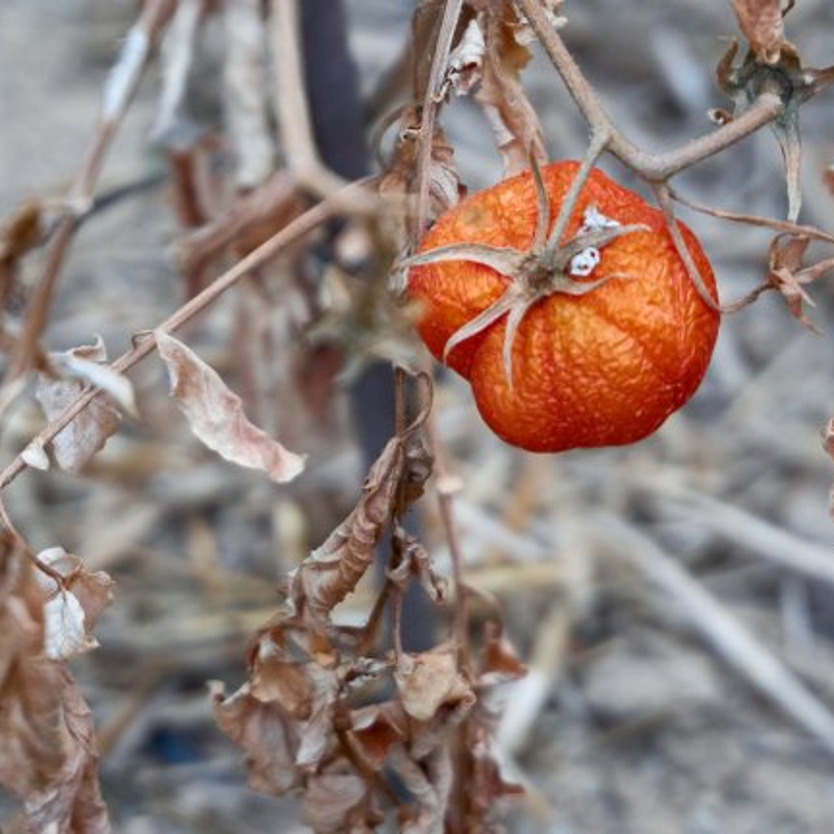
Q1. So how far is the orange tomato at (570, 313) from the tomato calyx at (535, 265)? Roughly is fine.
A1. 1cm.

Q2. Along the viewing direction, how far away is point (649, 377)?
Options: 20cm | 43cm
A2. 43cm

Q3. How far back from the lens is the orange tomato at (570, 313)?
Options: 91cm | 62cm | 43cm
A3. 43cm

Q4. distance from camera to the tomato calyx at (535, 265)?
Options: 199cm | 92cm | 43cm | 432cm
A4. 43cm

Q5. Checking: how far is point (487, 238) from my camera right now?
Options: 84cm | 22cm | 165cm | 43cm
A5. 43cm

